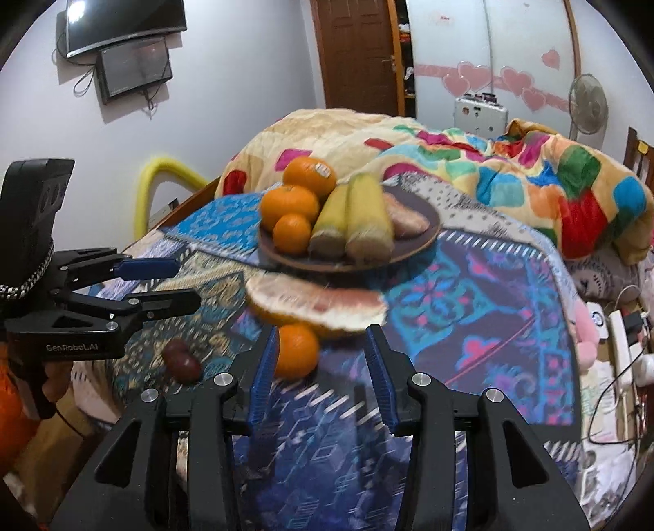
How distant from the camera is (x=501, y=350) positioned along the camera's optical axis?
139 mm

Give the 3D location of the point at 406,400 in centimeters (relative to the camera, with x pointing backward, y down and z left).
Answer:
(-6.9, 4.1, -2.7)

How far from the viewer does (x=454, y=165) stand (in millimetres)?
490

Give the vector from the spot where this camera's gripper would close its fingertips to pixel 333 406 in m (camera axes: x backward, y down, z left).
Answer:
(-0.003, 0.042, -0.007)

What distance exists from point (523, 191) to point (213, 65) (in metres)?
1.746

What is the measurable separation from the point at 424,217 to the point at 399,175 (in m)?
0.214

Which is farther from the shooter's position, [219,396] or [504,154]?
[504,154]

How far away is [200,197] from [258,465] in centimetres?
76.0

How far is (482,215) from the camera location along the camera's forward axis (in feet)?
0.827

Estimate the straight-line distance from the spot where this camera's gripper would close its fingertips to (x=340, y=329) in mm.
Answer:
28

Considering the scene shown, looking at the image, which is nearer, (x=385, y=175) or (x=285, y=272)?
(x=285, y=272)

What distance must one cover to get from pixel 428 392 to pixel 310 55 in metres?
3.038

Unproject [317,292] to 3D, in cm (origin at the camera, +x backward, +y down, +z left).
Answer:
(-18.5, 1.6, 0.1)

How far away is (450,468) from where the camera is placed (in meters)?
0.040

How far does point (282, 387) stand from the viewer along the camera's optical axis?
14.5 cm

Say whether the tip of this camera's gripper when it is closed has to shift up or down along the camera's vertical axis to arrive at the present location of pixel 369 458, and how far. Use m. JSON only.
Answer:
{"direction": "down", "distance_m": 0.063}

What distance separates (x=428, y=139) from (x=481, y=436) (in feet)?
3.068

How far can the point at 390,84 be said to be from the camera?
1.927m

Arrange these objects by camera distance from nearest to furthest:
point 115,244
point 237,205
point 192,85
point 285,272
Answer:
point 285,272, point 237,205, point 115,244, point 192,85

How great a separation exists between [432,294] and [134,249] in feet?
2.092

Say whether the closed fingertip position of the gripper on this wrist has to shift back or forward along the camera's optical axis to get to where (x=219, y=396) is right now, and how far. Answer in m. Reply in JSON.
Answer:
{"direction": "back", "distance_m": 0.063}

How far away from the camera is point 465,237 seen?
0.785 ft

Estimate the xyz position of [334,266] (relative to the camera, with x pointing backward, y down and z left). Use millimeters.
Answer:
(-195, -3, -12)

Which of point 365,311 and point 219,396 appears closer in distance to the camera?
point 219,396

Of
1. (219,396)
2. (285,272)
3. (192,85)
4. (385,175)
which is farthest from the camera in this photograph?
(192,85)

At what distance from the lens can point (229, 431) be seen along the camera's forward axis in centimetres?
6.1

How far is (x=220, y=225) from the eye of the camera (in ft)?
1.097
